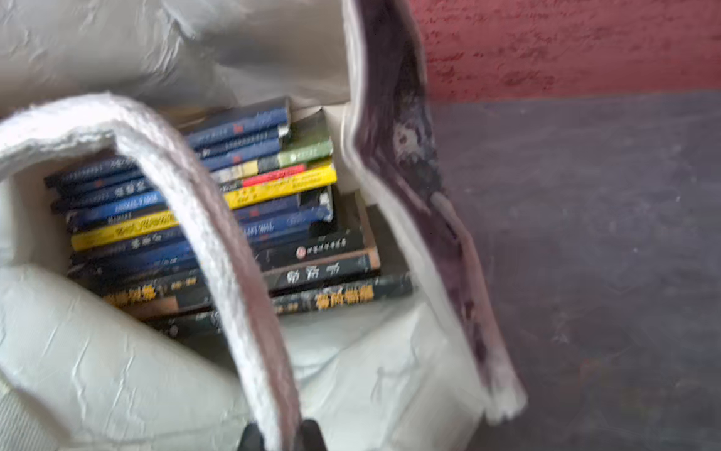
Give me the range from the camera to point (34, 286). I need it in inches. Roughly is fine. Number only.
8
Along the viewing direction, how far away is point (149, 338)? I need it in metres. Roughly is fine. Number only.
0.23
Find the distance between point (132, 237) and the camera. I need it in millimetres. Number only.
288
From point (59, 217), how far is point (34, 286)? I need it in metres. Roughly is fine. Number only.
0.10
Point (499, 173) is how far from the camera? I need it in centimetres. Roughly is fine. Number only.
44
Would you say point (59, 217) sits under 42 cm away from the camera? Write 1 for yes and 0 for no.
1
